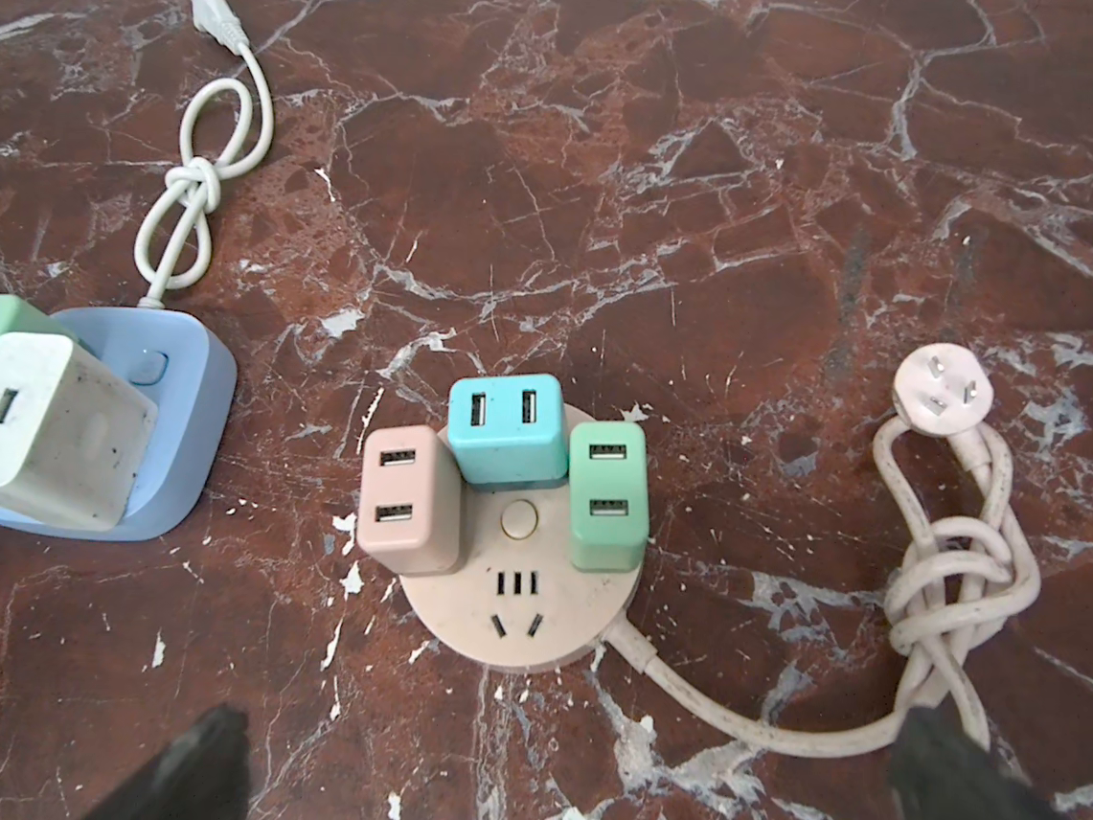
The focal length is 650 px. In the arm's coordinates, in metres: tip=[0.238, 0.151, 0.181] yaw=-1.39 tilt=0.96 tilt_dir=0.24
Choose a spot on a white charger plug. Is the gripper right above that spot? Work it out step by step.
White charger plug: at (51, 444)
Going straight down, the gripper lands at: (597, 738)
Offset right in the image: about -0.187 m
Offset up in the image: about 0.087 m
Image right, in the arm's axes = (cos(yaw), sin(yaw)) = (cos(-1.39), sin(-1.39)) = (0.180, -0.984)
Image up, in the arm's axes = (-sin(yaw), cos(yaw)) = (0.984, 0.180)
Move = offset right * image right + offset up * image up = -0.187 * (0.180, -0.984) + 0.087 * (0.984, 0.180) = (0.052, 0.200) m
Goal = tip + move = (0.238, 0.151) + (0.052, 0.200) = (0.290, 0.351) m
Length of the move = sqrt(0.052^2 + 0.200^2) = 0.207 m
Lined up (within 0.02 m)? 0.207 >= 0.02, so no
